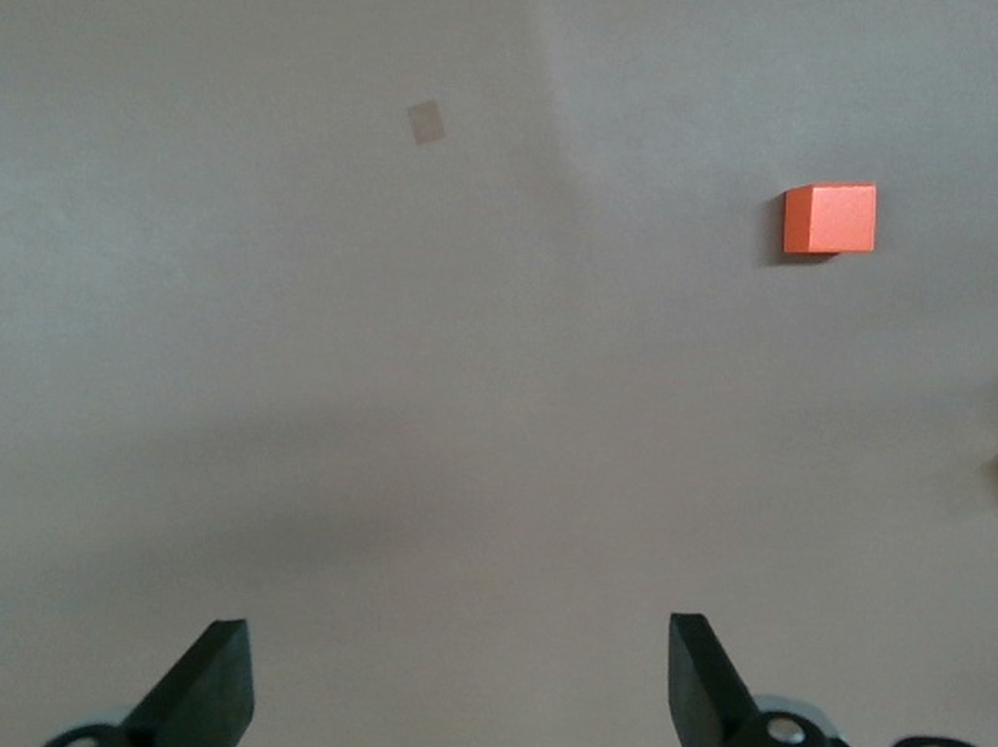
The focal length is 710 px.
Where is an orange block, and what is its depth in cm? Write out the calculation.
Pixel: (828, 218)
Opposite edges: (830, 183), (830, 252)
Size in the image = 252 - 183 = 69 px
True size ~ 5.0 cm
Depth = focal length * true size / size in the image = 710 * 5.0 / 69 = 51.4 cm
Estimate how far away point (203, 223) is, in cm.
54.6
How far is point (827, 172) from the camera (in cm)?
54.9
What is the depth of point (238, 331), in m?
0.560
